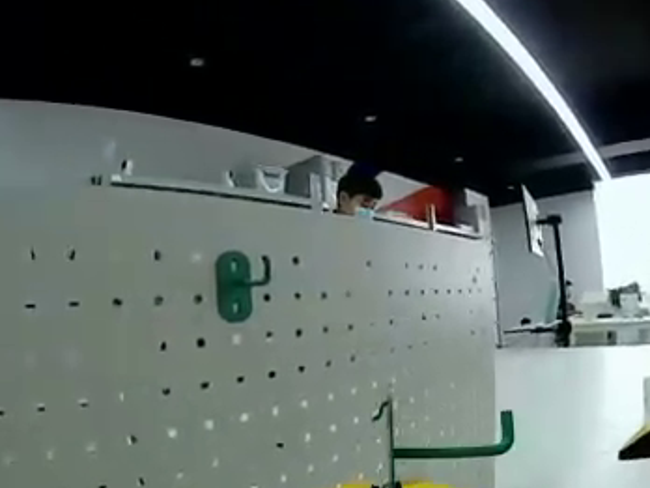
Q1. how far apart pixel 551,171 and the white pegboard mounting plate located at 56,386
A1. approximately 560.1 cm

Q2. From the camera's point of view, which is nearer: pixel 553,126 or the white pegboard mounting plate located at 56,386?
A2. the white pegboard mounting plate located at 56,386

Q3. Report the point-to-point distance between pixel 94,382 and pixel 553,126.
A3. approximately 456.6 cm

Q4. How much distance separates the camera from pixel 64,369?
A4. approximately 17.0 cm

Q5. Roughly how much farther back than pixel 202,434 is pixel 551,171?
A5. approximately 443.8 cm

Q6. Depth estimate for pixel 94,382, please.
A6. approximately 17.9 cm

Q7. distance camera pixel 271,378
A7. approximately 25.6 cm

